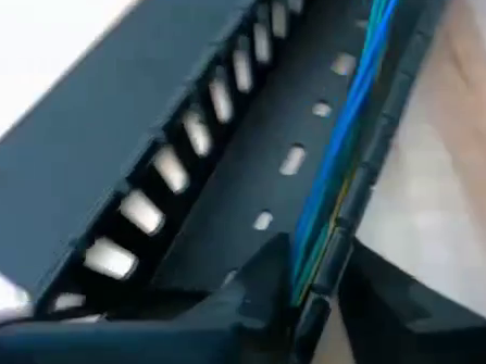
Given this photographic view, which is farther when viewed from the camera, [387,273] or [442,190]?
[442,190]

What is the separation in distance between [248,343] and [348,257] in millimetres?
54

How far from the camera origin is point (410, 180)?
0.121 m

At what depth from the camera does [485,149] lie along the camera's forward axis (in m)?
0.123

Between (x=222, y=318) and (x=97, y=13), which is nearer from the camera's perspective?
(x=222, y=318)

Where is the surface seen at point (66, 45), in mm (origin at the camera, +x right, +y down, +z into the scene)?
(-75, -59, 159)

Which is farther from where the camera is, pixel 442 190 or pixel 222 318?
pixel 442 190

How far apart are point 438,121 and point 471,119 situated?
1.3cm

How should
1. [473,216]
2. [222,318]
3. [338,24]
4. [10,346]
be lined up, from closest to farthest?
[10,346] → [222,318] → [473,216] → [338,24]

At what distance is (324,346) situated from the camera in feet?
0.339

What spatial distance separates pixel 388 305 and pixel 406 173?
0.075 m

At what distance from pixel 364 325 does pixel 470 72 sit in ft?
0.401

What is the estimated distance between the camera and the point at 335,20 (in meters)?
0.154

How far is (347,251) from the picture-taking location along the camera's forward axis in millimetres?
84

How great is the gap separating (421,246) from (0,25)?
7.72 inches

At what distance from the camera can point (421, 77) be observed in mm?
138

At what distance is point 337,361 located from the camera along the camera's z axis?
101 mm

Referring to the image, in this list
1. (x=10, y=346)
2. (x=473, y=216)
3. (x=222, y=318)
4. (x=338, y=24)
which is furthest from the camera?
(x=338, y=24)

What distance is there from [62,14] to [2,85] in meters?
0.042

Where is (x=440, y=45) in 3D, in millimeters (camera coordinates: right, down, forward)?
(85, -59, 143)

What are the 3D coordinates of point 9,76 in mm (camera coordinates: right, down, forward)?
(-95, -43, 154)

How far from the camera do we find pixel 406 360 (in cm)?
5.2

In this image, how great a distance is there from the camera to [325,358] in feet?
0.334
